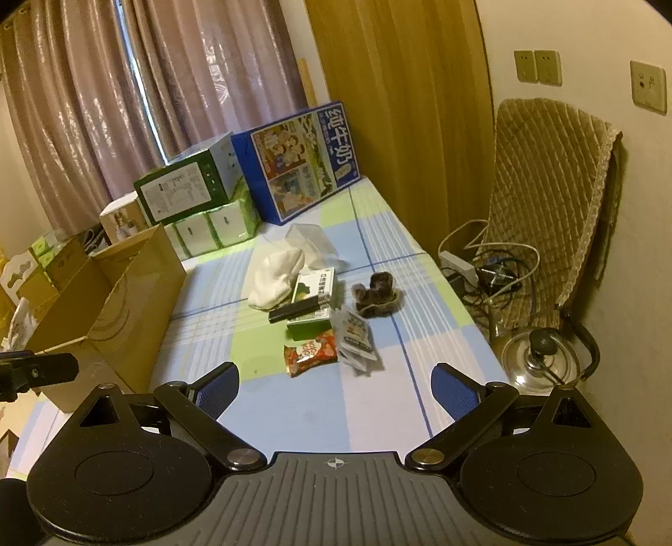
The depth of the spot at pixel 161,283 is 51.3 cm.
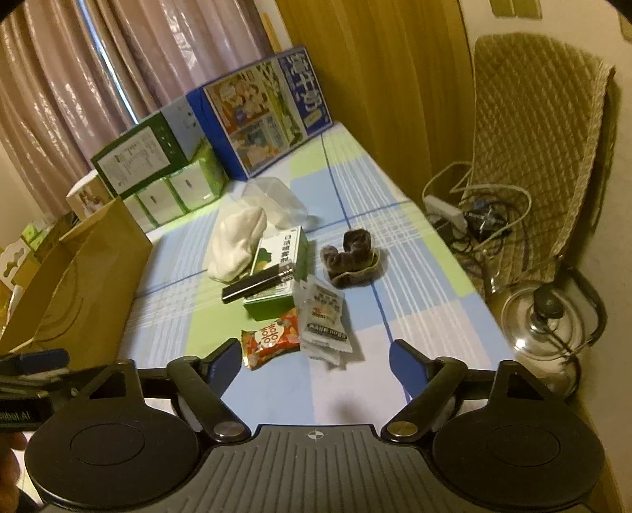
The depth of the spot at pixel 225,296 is 30.1 cm.
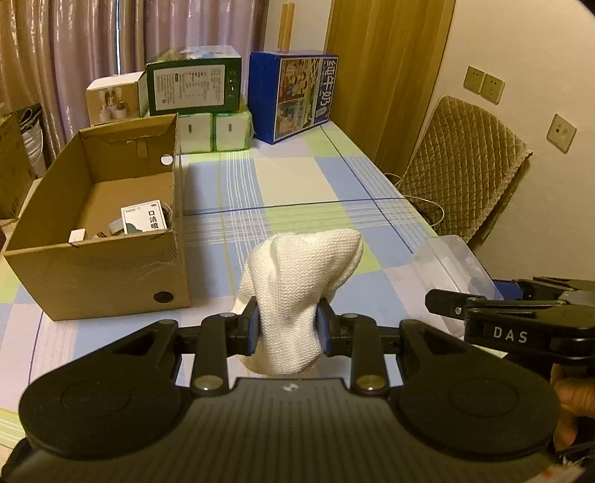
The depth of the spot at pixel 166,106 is 51.1 cm.
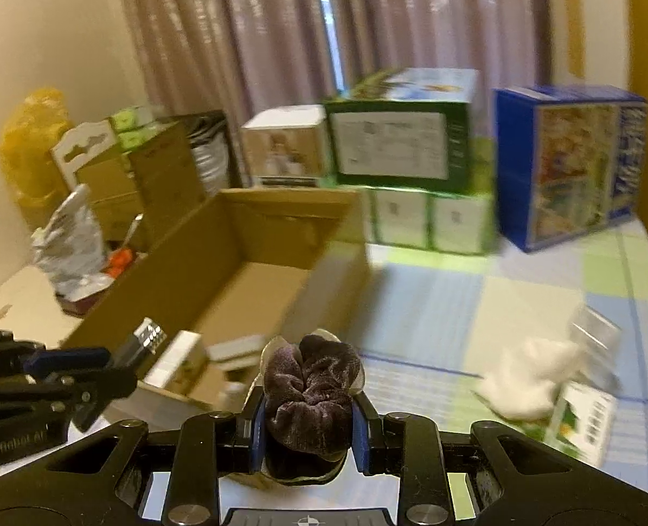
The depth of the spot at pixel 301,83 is 159.8 cm.
